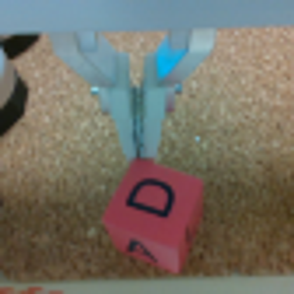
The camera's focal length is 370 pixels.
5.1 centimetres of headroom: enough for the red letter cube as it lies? Yes.
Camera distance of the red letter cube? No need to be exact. 16 centimetres.
